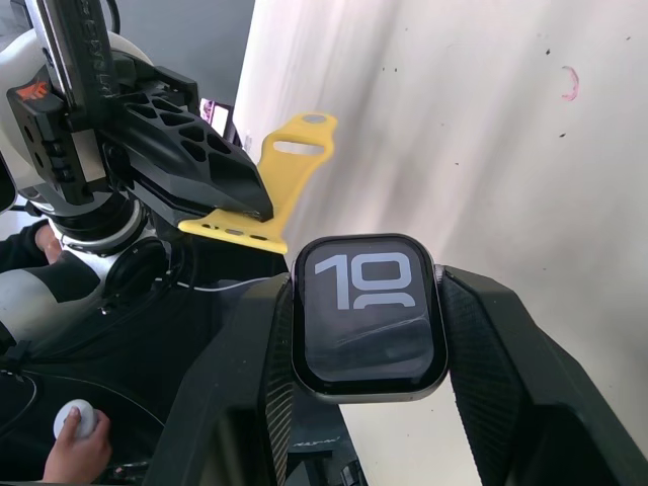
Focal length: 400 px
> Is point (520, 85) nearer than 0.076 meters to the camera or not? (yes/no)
no
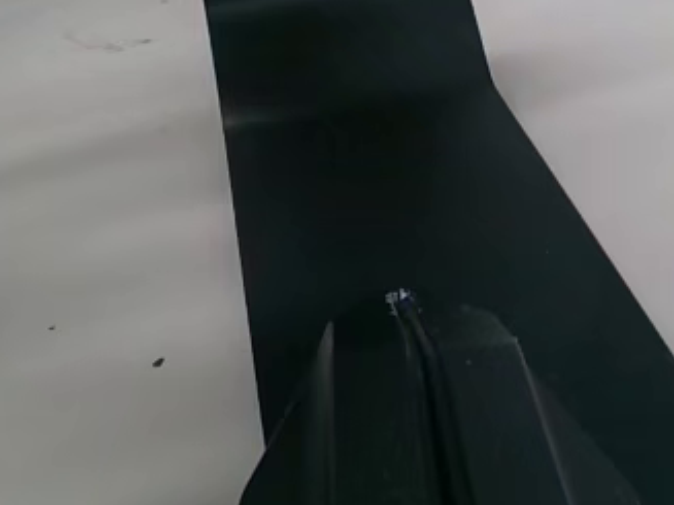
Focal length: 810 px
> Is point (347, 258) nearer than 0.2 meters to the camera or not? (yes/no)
yes
